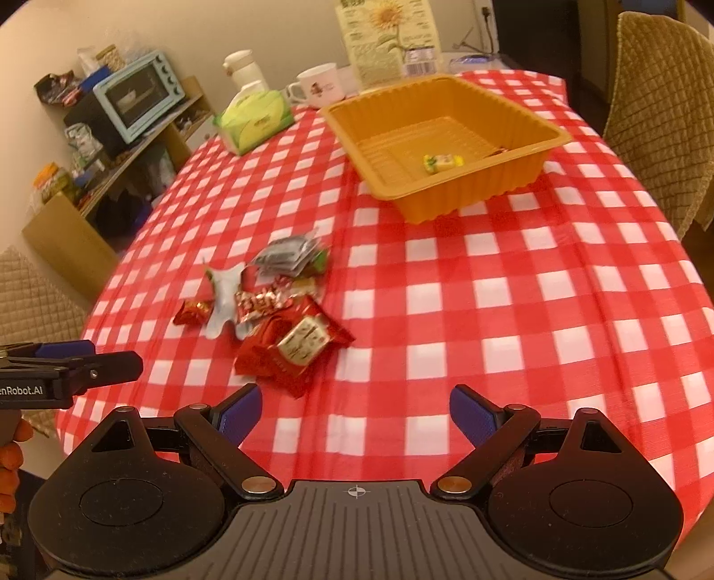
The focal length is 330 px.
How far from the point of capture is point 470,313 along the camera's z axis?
9.86 inches

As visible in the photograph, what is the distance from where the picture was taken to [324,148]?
1.580 feet

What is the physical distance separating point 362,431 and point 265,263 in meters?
0.188

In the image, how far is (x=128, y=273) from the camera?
18.08 inches

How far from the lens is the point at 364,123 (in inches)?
17.27

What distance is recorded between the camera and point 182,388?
28.8 cm

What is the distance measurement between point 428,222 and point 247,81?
575 millimetres

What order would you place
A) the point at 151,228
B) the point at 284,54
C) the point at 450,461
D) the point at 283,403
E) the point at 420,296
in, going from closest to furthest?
the point at 450,461
the point at 283,403
the point at 420,296
the point at 151,228
the point at 284,54

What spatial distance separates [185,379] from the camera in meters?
0.294

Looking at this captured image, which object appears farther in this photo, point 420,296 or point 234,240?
point 234,240

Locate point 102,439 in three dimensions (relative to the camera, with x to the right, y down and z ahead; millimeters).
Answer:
(-65, 34, 63)

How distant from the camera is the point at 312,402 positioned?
24.3 centimetres

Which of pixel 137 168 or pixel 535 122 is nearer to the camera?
pixel 535 122

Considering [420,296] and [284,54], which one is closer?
[420,296]

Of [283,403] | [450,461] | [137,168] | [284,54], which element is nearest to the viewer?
[450,461]

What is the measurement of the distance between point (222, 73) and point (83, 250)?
96.2 centimetres

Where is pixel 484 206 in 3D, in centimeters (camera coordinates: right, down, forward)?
(13.2, -10.4, 31.4)

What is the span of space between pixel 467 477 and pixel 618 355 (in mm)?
216

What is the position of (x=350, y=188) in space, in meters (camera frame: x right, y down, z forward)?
(-0.007, -0.145, 0.383)

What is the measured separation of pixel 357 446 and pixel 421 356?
0.080 metres

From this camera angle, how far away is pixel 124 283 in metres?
0.447

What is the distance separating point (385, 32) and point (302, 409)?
700 millimetres

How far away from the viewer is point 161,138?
1067mm
